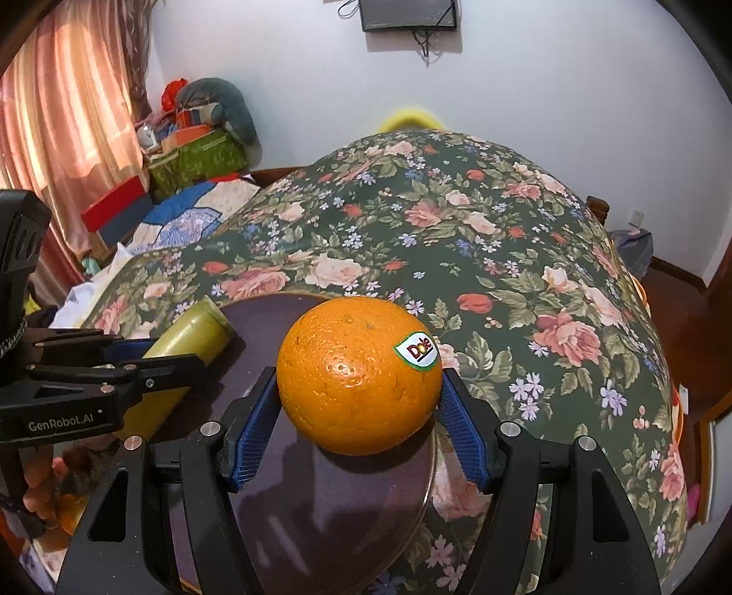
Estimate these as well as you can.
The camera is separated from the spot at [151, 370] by 0.115 metres.
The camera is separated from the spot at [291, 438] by 0.134 metres.
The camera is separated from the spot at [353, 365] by 0.086 metres.
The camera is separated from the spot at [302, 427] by 0.091 metres.
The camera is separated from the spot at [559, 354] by 0.149 metres.
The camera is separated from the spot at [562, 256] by 0.236 metres.
